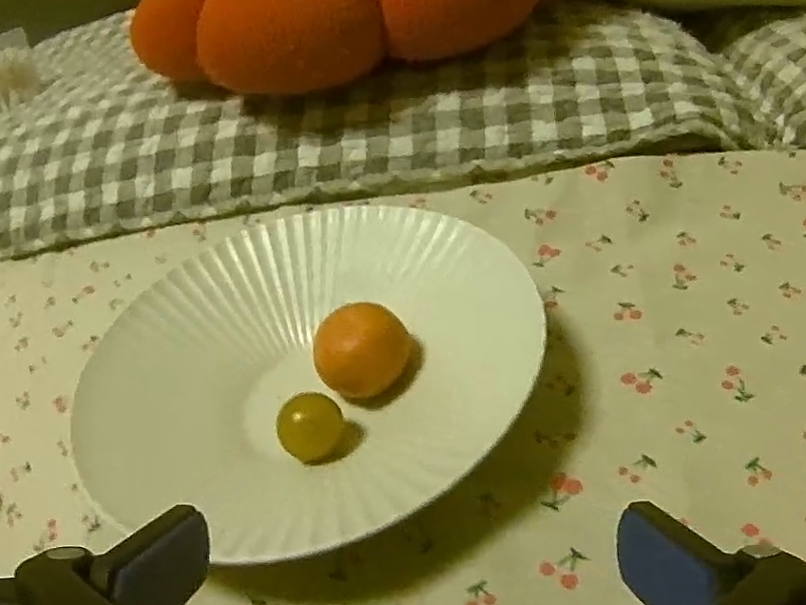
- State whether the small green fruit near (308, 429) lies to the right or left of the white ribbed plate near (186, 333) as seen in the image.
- Right.
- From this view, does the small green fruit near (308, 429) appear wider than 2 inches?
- No.
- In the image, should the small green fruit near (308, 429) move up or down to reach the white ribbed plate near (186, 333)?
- Up.
